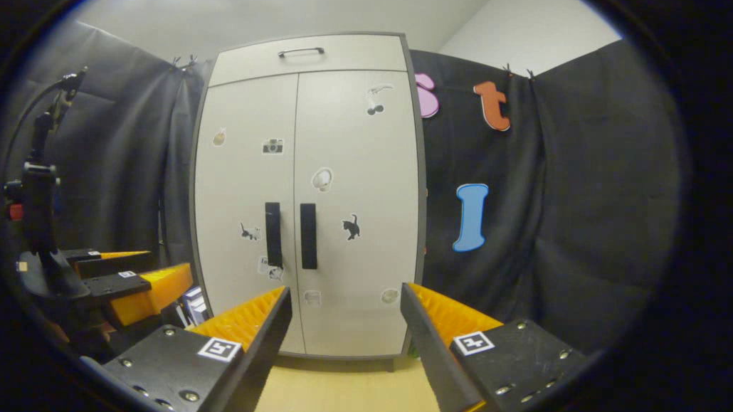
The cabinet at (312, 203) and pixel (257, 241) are 15.6 cm apart.
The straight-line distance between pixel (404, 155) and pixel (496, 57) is 147.1 cm.
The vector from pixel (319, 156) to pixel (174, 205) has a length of 86.5 cm.
